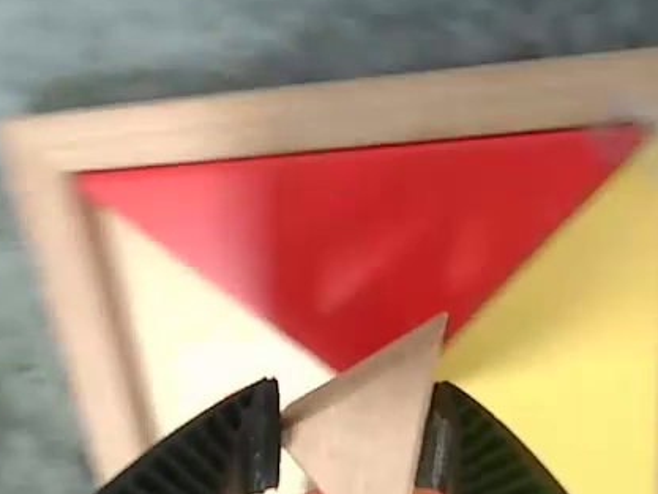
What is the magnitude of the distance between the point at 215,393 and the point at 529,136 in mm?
79

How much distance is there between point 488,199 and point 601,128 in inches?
0.82

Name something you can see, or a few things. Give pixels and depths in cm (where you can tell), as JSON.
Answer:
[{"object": "large yellow triangle", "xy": [583, 371], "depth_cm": 12.9}, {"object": "plain wooden triangle", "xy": [370, 444]}, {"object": "square wooden tray", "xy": [362, 106], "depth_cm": 11.8}, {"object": "large red triangle", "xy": [362, 239], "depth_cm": 12.5}]

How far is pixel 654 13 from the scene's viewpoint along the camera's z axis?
0.12 m

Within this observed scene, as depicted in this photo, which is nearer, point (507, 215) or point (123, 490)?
point (123, 490)

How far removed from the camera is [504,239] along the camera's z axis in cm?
12.2

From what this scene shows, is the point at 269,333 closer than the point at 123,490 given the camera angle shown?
No

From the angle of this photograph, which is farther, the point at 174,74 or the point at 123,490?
the point at 174,74

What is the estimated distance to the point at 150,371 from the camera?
14.4 cm

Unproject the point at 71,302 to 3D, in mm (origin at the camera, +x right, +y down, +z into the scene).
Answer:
(-49, 11, 135)

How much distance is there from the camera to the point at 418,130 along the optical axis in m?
0.12

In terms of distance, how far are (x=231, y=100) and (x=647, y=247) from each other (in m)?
0.07

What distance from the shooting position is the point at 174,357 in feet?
0.47

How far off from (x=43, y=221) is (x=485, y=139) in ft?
0.26

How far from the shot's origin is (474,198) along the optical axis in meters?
0.12

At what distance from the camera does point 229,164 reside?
0.12 m

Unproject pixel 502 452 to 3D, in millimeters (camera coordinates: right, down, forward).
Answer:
(26, 30, 104)

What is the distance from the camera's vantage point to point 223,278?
13.0 centimetres
